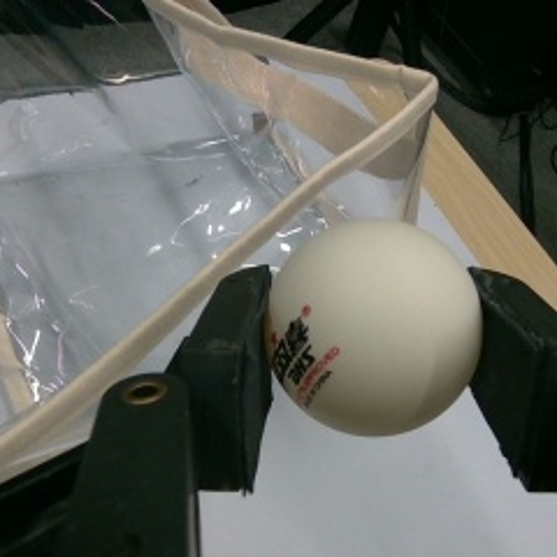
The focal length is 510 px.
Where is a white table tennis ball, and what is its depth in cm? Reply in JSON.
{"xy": [372, 295], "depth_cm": 8.2}
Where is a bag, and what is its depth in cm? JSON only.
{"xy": [54, 212], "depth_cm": 34.8}
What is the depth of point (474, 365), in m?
0.089
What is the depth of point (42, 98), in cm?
38.9
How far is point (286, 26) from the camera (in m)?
1.514
